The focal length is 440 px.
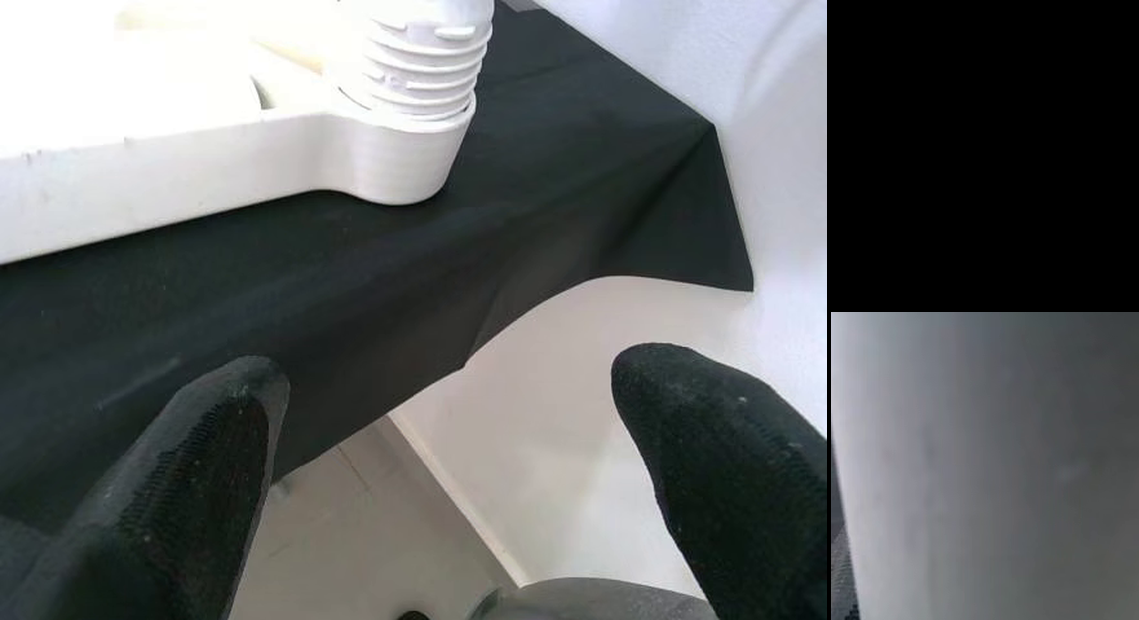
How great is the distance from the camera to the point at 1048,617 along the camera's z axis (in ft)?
0.20

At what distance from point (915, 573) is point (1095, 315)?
39 millimetres

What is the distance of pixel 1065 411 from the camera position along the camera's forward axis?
4.9cm

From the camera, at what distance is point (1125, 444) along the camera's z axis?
0.05 metres

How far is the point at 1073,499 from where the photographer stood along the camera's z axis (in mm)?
53

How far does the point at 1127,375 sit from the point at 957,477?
0.02 metres

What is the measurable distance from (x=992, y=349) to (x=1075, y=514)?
0.02 meters

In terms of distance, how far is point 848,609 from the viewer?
68 mm

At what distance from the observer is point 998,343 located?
0.154ft

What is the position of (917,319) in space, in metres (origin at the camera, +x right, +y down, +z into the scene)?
(-0.008, -0.016, 0.047)

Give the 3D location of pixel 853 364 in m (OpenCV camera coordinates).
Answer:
(-0.017, -0.013, 0.053)

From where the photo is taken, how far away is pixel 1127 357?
4.7 cm

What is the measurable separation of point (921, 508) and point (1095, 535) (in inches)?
0.85

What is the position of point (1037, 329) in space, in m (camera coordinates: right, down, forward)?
(0.005, -0.014, 0.046)

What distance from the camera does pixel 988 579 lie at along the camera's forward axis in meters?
0.06

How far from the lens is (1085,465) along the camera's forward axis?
5.1 cm
